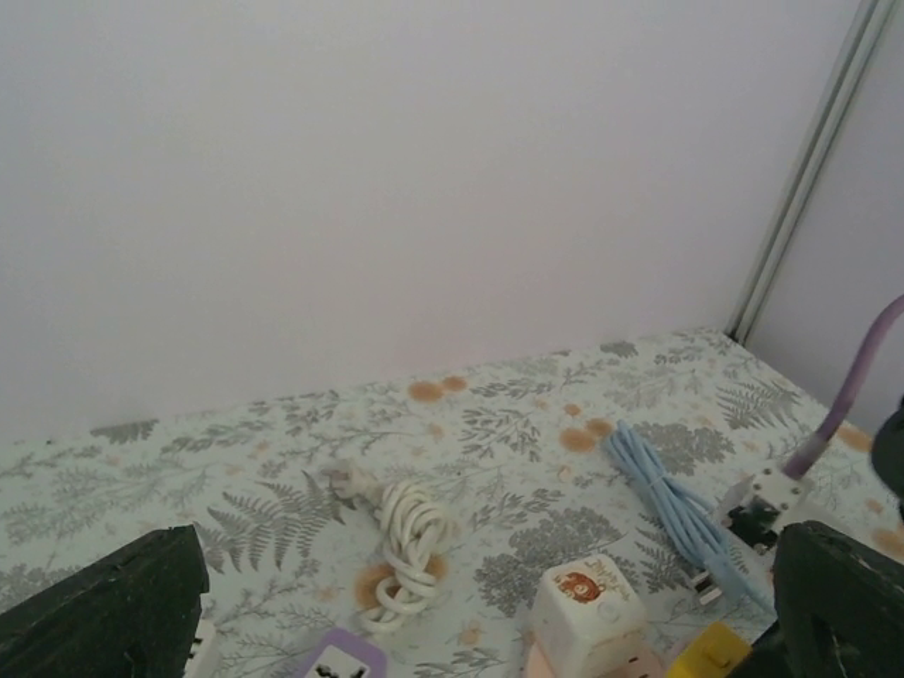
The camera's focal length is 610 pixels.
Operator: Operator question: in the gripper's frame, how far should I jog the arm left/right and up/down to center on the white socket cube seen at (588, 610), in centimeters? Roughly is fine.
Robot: Right 7 cm and down 25 cm.
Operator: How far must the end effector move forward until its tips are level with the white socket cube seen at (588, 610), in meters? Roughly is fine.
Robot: About 0.21 m.
